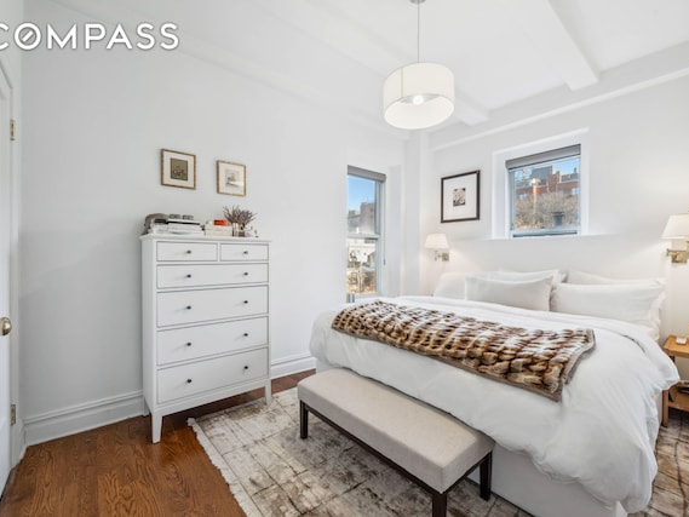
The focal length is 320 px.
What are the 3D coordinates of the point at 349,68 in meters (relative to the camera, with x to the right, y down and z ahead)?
(0.04, -1.63, 2.74)

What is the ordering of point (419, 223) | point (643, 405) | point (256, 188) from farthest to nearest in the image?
point (419, 223)
point (256, 188)
point (643, 405)

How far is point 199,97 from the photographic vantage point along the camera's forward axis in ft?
8.24

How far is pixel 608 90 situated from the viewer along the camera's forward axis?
2733mm

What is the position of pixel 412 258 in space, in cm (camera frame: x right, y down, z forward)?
(86, 0, 404)

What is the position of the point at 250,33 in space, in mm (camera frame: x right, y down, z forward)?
(-675, -1611, 2297)

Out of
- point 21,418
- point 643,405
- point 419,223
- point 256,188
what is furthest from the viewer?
point 419,223

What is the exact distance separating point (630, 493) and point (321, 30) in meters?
2.88

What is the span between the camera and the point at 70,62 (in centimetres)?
203

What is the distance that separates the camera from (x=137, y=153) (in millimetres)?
2251

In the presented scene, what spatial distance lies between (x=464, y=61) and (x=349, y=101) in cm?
113

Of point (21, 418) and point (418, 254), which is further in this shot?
point (418, 254)

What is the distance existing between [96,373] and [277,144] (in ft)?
7.33

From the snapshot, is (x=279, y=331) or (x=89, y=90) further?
(x=279, y=331)

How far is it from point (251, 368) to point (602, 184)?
11.1 feet

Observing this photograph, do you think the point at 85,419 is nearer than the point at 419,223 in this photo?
Yes

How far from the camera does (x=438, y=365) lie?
1.56 metres

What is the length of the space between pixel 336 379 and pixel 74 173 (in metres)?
2.08

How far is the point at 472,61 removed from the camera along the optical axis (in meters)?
2.68

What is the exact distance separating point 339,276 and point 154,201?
1.85 m

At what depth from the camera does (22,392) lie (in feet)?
6.19

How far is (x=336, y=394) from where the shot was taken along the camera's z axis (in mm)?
1728

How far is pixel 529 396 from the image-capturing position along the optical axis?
1249mm
